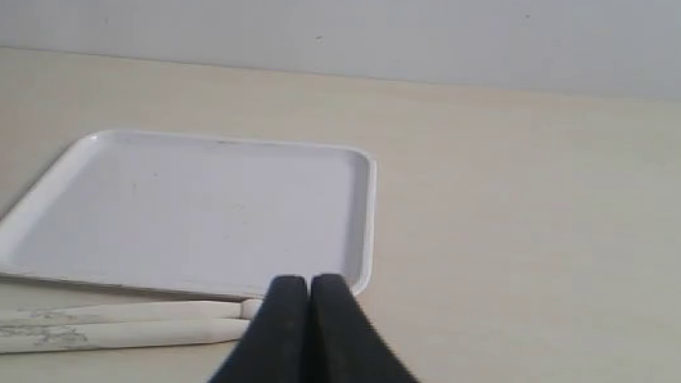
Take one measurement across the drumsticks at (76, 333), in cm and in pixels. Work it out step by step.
Actual size ≈ 2.5 cm
Opposite edges: (75, 307), (77, 349)
Size in the image = √((77 - 75)² + (349 - 307)²) = 42 px
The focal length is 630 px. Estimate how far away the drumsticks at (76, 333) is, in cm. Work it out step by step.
Distance = focal length · actual size / size in the image = 630 · 2.5 / 42 = 37.5 cm
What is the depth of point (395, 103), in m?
0.651
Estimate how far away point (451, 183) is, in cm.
52.2
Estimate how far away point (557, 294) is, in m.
0.410
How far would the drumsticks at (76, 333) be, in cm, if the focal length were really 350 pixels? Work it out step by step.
Distance = focal length · actual size / size in the image = 350 · 2.5 / 42 = 20.8 cm
